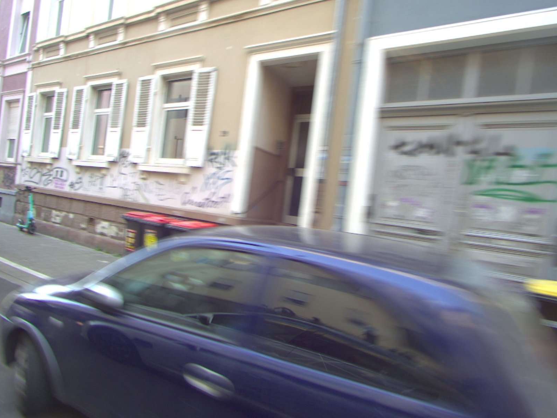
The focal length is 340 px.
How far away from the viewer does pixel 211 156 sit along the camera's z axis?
6.39m

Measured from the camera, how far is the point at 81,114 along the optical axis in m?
8.62

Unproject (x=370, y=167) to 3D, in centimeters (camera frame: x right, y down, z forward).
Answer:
(130, -56, 495)

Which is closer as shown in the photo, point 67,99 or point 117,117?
point 117,117

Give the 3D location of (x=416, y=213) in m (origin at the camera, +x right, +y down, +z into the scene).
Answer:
(1.85, 0.06, 4.72)

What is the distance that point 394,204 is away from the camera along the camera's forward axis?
16.1 feet

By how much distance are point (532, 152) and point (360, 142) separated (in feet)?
6.55

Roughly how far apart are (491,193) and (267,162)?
12.0 feet

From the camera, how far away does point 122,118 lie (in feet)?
25.5

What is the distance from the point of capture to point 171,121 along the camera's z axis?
7.77 m

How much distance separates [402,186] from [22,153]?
10.9 meters

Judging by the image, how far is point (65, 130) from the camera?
9.08 metres

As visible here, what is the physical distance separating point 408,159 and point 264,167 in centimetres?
264

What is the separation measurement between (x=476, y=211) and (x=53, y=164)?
396 inches

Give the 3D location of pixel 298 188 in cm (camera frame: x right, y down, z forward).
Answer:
(46, -46, 814)

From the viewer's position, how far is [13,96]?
10868mm

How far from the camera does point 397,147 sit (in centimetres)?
493

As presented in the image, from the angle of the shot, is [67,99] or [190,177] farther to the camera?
[67,99]

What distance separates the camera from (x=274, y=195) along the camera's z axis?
6891 mm

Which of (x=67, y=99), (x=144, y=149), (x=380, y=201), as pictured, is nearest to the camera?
(x=380, y=201)

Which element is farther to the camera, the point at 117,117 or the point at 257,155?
the point at 117,117

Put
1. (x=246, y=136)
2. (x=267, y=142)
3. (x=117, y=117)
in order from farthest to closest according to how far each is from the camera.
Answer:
(x=117, y=117)
(x=267, y=142)
(x=246, y=136)

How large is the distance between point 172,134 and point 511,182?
21.3 ft
